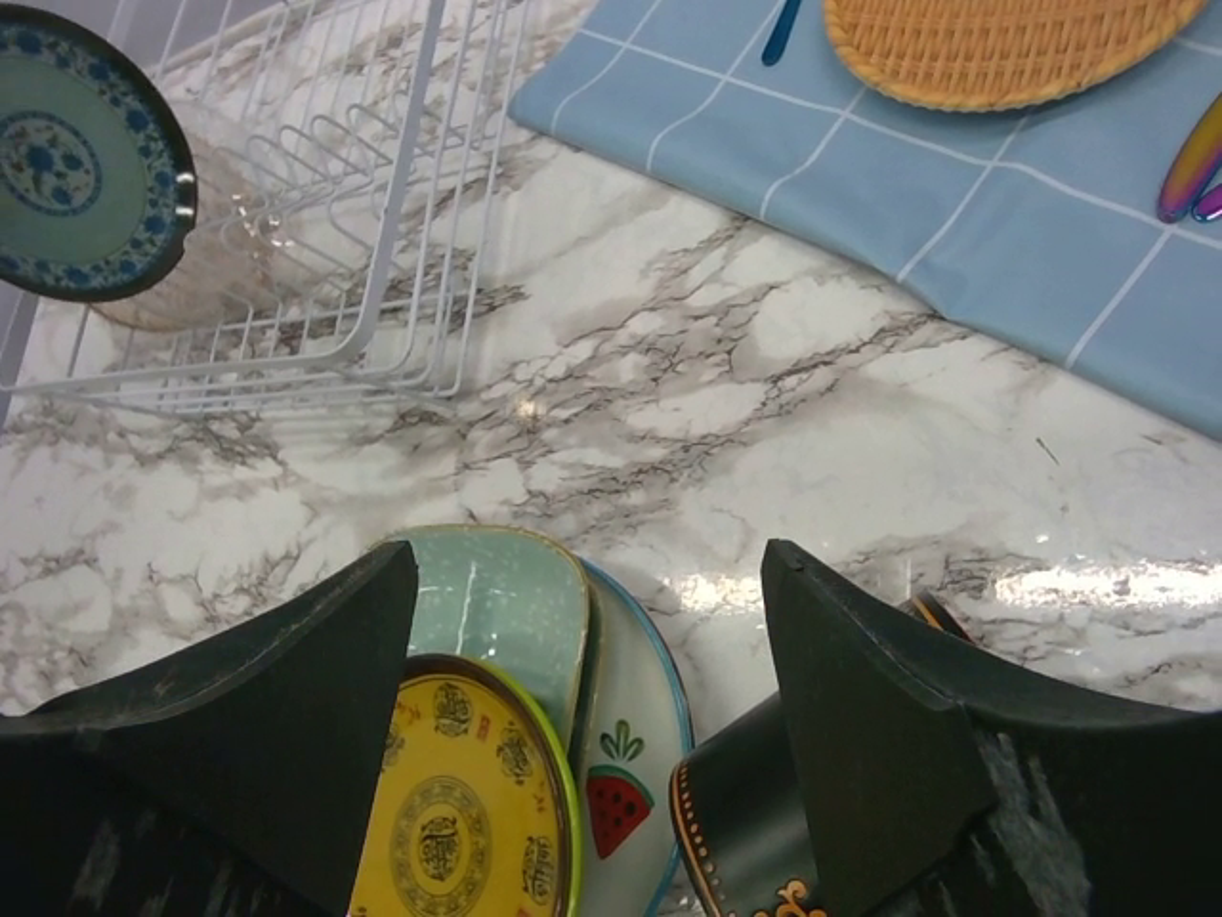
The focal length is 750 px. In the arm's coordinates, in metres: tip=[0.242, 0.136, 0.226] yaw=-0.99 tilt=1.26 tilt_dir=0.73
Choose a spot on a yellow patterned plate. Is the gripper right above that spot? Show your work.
Yellow patterned plate: at (472, 835)
Spot straight below the gripper: (808, 656)
Offset right in the picture ≈ -0.126 m
Offset up in the picture ≈ -0.069 m
Picture right, in the arm's axes = (cos(yaw), sin(yaw)) = (cos(-0.99), sin(-0.99)) = (0.549, -0.836)
Picture up, in the arm's axes = (-sin(yaw), cos(yaw)) = (0.836, 0.549)
Move = offset right * picture right + offset up * picture up = -0.126 * (0.549, -0.836) + (-0.069) * (0.836, 0.549) = (-0.127, 0.067) m
New position = tip + move = (0.242, 0.136) + (-0.127, 0.067) = (0.115, 0.203) m
Distance to move = sqrt((-0.127)^2 + 0.067^2) = 0.144 m
Lined up (within 0.02 m)? 0.144 >= 0.02, so no
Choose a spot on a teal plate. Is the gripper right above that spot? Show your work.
Teal plate: at (100, 201)
Spot straight below the gripper: (808, 656)
Offset right in the picture ≈ -0.349 m
Offset up in the picture ≈ 0.263 m
Picture right, in the arm's axes = (cos(yaw), sin(yaw)) = (cos(-0.99), sin(-0.99)) = (0.549, -0.836)
Picture up, in the arm's axes = (-sin(yaw), cos(yaw)) = (0.836, 0.549)
Move = offset right * picture right + offset up * picture up = -0.349 * (0.549, -0.836) + 0.263 * (0.836, 0.549) = (0.028, 0.436) m
New position = tip + move = (0.242, 0.136) + (0.028, 0.436) = (0.270, 0.572) m
Distance to move = sqrt(0.028^2 + 0.436^2) = 0.437 m
Lined up (within 0.02 m)? 0.437 >= 0.02, so no
